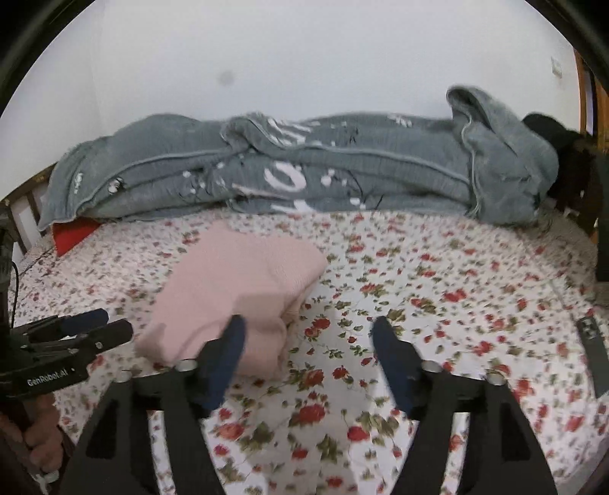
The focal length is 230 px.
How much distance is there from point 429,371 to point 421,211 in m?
0.496

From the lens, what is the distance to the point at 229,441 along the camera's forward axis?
0.156m

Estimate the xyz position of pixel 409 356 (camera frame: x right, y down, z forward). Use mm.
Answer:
(39, 38, 81)

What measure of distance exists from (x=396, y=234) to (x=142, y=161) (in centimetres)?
65.5

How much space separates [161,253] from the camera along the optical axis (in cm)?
43.4

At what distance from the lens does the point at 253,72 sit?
0.615 metres

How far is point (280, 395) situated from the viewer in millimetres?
192

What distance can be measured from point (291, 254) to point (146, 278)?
11.32 inches

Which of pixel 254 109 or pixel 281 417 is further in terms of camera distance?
pixel 254 109

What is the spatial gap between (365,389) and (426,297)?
0.511 feet

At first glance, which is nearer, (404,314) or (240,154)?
(404,314)

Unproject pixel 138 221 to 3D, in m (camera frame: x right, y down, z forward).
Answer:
(-0.546, -0.121, 0.601)

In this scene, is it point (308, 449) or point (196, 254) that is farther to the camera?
point (196, 254)

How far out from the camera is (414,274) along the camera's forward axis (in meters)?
0.327

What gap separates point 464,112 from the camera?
0.432 metres

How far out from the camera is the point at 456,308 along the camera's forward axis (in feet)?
0.832

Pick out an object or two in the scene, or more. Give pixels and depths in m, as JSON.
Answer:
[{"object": "rumpled grey blanket", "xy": [305, 168], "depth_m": 0.502}, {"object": "floral bedsheet", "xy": [438, 286], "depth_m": 0.297}, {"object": "pink ribbed knit garment", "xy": [236, 289], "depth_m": 0.245}]

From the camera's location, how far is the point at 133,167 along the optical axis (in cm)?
47.1
